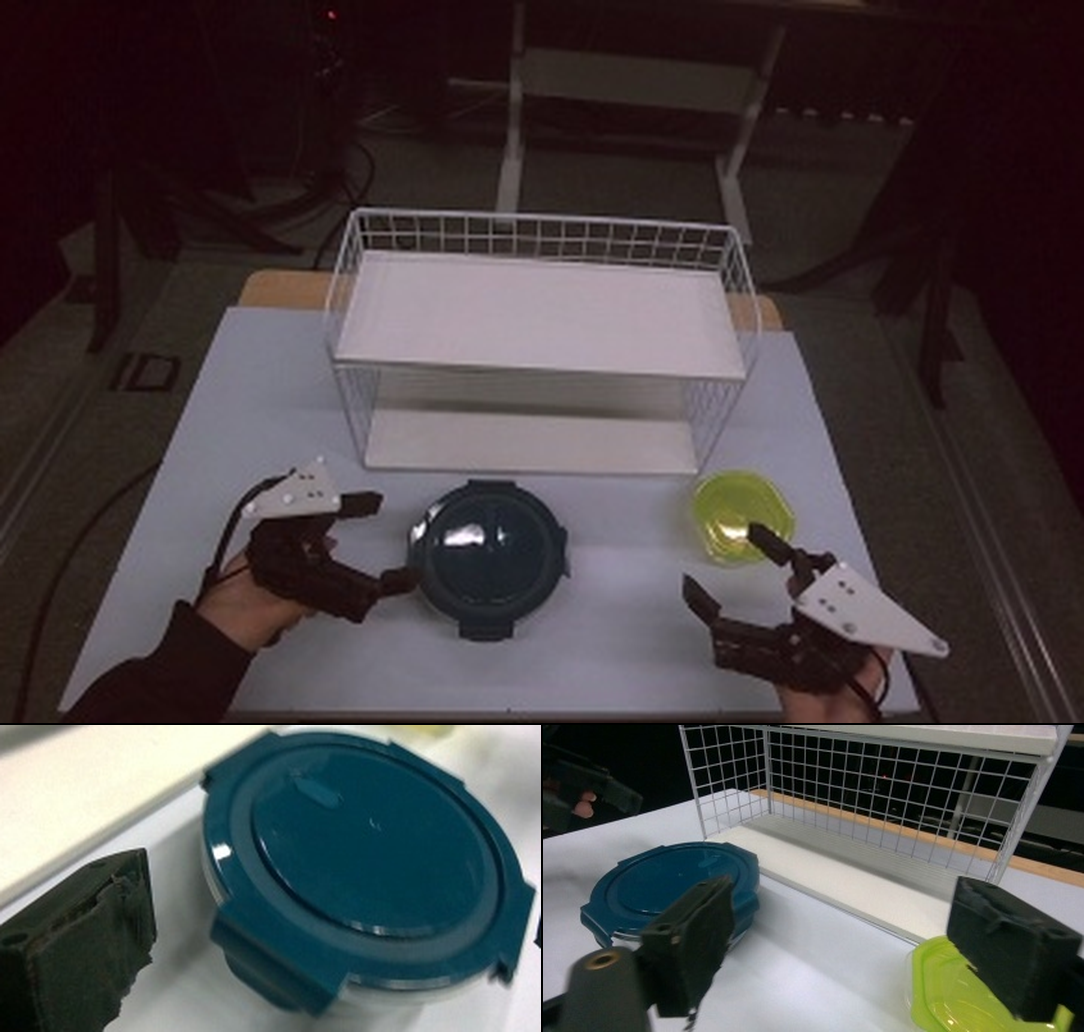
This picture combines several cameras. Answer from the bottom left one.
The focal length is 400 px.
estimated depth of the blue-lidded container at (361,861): 16.5 cm.
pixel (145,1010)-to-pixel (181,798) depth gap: 7.8 cm.
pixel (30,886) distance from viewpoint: 20.6 cm.
